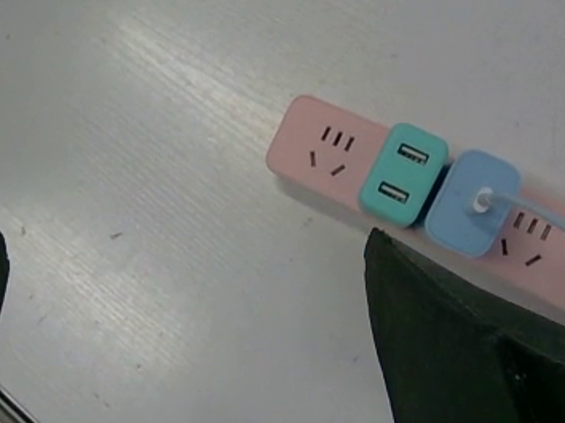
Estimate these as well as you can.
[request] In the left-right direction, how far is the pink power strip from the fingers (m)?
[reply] From here, 0.067 m right.
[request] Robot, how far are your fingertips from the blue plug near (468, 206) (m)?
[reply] Estimated at 0.155 m.
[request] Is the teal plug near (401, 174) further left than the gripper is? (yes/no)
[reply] no
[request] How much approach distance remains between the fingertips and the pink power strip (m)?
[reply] That'd be 0.132 m.
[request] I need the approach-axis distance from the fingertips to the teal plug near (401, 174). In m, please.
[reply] Looks like 0.087 m.
